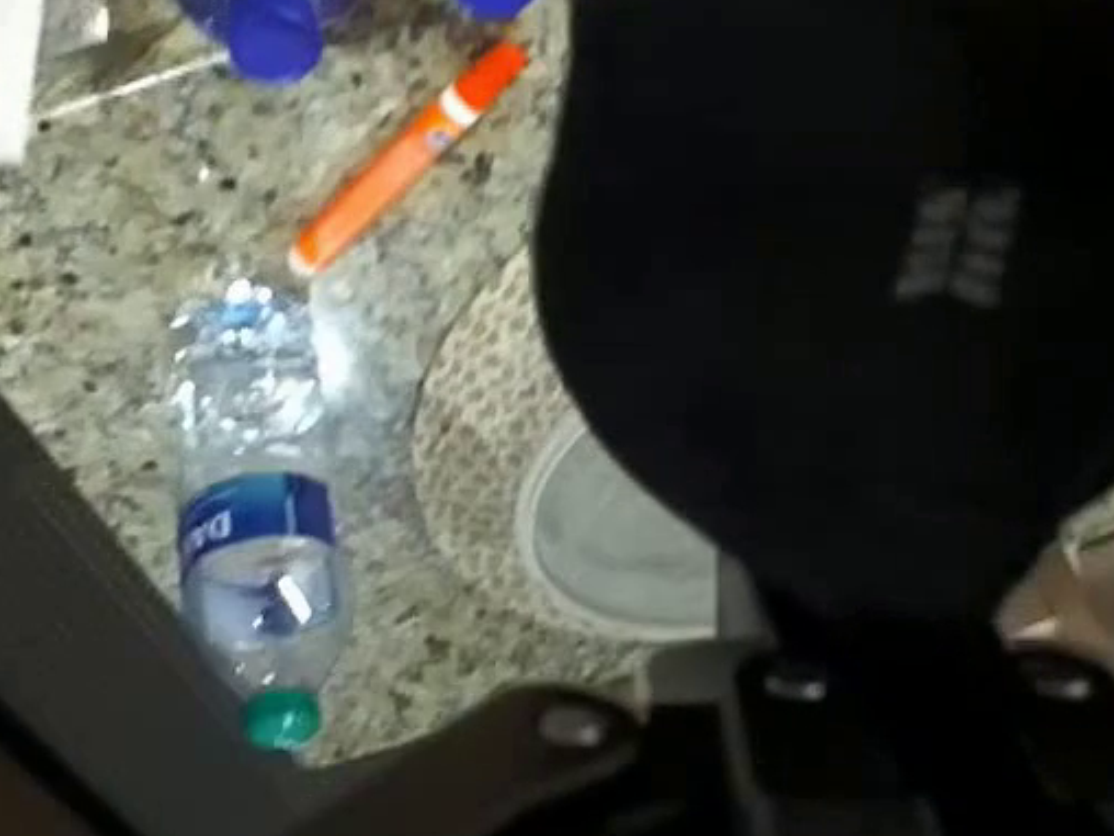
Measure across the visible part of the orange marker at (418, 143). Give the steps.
Physical span: about 12.3 cm
Edges: (292, 266), (519, 46)
Apparent span = sqrt((519 - 292)^2 + (266 - 46)^2) = 316 px
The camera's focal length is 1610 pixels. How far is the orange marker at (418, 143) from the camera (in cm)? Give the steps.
Distance from the camera = focal length * physical span / apparent span = 1610 * 12.3 / 316 = 62.7 cm
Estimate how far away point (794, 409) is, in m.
0.124
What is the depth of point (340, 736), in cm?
90.0
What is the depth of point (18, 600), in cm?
202.3
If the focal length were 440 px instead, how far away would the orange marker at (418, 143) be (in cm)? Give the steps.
Distance from the camera = focal length * physical span / apparent span = 440 * 12.3 / 316 = 17.1 cm
